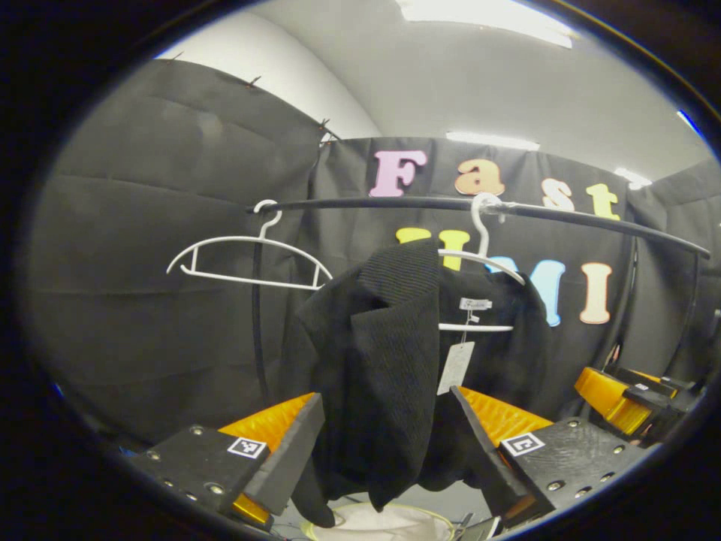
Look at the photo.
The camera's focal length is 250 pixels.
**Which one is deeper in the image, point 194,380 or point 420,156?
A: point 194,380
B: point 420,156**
B

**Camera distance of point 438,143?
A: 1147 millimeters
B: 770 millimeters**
A

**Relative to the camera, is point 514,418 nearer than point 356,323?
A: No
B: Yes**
B

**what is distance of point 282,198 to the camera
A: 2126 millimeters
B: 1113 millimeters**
B

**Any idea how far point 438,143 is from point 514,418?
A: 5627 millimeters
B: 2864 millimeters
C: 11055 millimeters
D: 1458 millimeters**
D

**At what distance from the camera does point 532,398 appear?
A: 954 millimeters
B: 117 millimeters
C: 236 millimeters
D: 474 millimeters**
C

